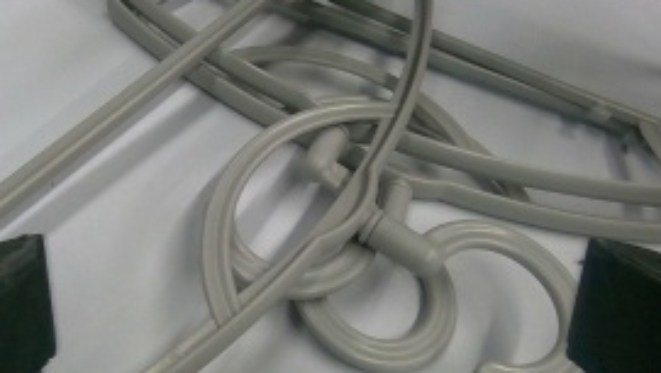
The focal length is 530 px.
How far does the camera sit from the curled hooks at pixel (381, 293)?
Around 20.5 cm.
